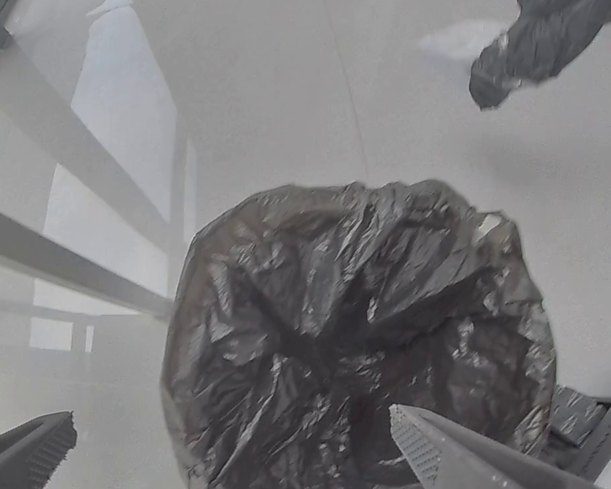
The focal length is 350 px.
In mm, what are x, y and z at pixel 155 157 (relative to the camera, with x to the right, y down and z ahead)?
(-232, -140, 500)

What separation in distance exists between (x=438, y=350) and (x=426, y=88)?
45.1 centimetres

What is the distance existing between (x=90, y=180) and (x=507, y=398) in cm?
59.4

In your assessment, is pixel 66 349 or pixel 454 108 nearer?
pixel 66 349

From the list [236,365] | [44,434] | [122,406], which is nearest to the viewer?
[44,434]

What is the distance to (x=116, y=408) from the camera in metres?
0.384

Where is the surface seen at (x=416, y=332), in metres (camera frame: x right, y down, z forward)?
(0.098, 0.075, 0.298)

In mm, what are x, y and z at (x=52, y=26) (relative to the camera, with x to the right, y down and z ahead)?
(-591, -557, 612)

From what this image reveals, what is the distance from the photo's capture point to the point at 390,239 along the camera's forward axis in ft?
0.753

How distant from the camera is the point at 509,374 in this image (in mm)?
219

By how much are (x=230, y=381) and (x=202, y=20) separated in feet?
2.271

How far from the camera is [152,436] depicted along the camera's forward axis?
37.8 centimetres

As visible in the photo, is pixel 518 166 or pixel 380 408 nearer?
pixel 380 408

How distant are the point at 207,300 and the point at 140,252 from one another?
1.022 feet

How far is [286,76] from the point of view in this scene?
1.832 feet

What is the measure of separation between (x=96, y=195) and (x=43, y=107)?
277mm

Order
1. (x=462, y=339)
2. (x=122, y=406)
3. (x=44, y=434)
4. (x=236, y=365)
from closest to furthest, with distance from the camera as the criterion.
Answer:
(x=44, y=434) → (x=236, y=365) → (x=462, y=339) → (x=122, y=406)

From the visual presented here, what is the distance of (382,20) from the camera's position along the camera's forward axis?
61.5 centimetres

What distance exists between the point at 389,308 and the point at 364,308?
0.022 meters

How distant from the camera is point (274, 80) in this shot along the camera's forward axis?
55.4 centimetres

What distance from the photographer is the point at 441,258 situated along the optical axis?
231mm

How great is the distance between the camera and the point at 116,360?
40.3cm
